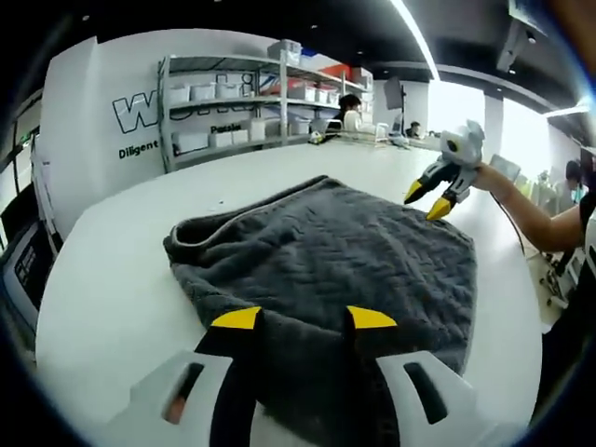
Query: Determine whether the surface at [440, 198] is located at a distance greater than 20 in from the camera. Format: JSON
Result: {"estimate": false}
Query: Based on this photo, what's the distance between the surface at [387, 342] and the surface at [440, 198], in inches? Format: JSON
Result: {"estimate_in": 11.1}
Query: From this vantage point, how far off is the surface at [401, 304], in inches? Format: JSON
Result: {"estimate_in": 5.9}
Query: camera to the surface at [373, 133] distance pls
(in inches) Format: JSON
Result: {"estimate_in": 44.5}
